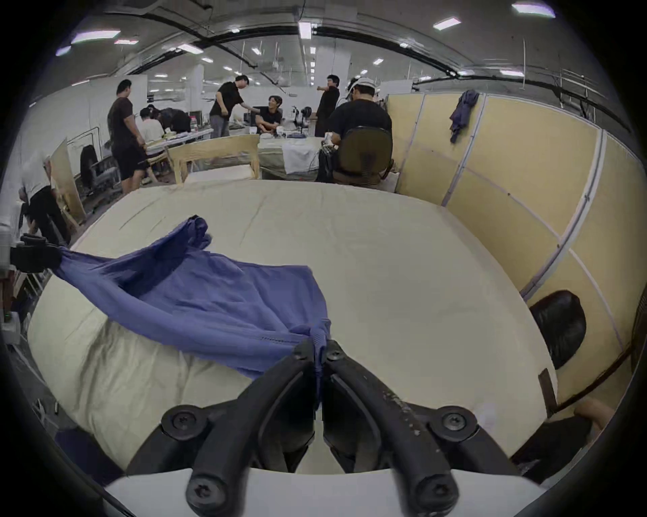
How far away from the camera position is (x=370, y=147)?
118.3 centimetres

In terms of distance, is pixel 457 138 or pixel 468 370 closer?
pixel 468 370

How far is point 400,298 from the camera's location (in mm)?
423

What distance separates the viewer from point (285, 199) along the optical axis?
74.2cm

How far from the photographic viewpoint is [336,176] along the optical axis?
4.782ft

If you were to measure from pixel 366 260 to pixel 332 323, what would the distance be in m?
0.219

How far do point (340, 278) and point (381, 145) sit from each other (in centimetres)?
117.9

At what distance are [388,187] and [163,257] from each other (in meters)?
2.192

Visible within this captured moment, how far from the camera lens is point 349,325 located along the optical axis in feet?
1.181

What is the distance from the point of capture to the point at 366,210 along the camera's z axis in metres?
0.751

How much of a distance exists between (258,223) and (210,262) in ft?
0.776

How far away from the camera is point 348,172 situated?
1370 mm

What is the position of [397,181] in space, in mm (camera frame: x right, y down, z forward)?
(930, -979, 2185)

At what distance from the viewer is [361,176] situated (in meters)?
1.391

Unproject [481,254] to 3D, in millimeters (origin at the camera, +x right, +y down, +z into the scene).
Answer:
(661, -18, 627)

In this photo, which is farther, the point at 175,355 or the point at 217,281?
the point at 217,281

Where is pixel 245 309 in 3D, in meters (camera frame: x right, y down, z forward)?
(-0.138, 0.089, 0.312)

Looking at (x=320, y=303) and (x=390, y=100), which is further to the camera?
(x=390, y=100)

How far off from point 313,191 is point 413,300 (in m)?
0.640

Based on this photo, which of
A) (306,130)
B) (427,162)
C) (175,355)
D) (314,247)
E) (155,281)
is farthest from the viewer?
(306,130)

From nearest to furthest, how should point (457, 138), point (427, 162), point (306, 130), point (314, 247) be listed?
1. point (314, 247)
2. point (457, 138)
3. point (427, 162)
4. point (306, 130)

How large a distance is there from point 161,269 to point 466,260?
92.6 cm

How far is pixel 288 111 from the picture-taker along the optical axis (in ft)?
16.434
